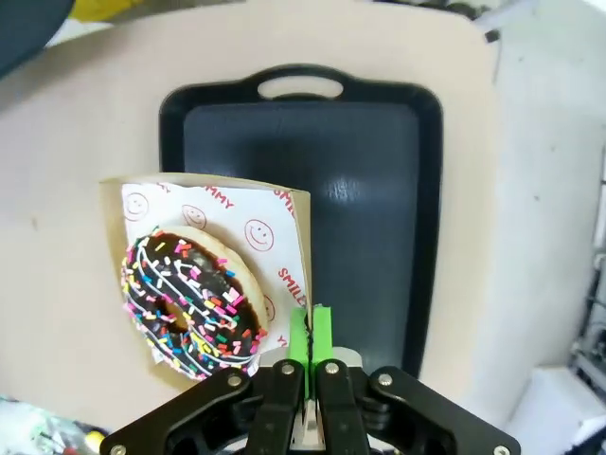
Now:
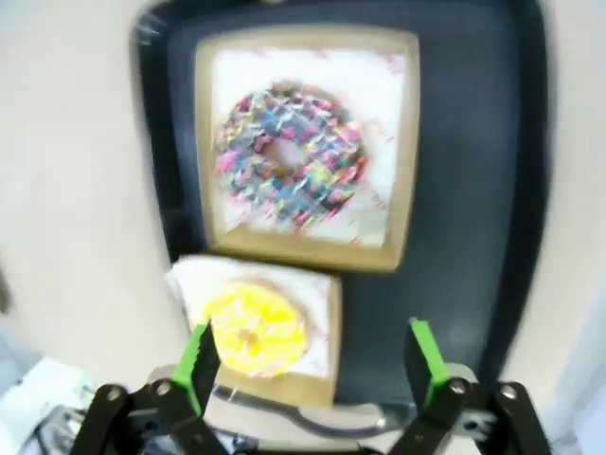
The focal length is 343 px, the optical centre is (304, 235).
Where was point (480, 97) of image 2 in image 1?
[391, 171]
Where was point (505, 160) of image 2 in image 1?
[407, 210]
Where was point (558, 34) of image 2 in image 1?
[445, 124]
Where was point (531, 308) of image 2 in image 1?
[436, 308]
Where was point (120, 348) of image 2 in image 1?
[101, 380]
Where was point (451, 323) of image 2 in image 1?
[380, 324]
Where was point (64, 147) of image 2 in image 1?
[64, 197]
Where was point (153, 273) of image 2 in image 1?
hidden
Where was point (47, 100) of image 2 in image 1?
[48, 154]
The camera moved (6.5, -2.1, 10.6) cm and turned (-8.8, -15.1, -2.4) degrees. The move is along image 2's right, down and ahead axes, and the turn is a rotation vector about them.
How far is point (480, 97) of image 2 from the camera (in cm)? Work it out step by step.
Match in image 1: (391, 171)
Lens distortion: too large to triangulate
Estimated depth ≈ 19.2 cm
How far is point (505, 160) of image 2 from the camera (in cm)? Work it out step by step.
Match in image 1: (407, 210)
Lens distortion: too large to triangulate
Estimated depth ≈ 20.3 cm
